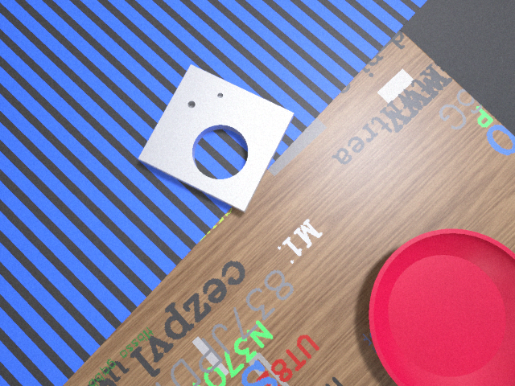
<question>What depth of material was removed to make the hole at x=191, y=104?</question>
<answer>0.007 metres</answer>
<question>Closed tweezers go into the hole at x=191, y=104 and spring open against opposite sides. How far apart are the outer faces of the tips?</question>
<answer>0.006 metres</answer>
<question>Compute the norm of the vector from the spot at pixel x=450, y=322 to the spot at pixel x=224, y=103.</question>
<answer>0.234 metres</answer>
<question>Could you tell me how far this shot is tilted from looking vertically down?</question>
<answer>8°</answer>
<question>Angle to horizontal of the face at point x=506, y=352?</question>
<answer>37°</answer>
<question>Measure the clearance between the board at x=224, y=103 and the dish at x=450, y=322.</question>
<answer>0.105 metres</answer>
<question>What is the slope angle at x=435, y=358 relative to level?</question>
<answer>0°</answer>
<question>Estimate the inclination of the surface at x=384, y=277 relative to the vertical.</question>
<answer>41°</answer>
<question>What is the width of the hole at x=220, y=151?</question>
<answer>0.043 metres</answer>
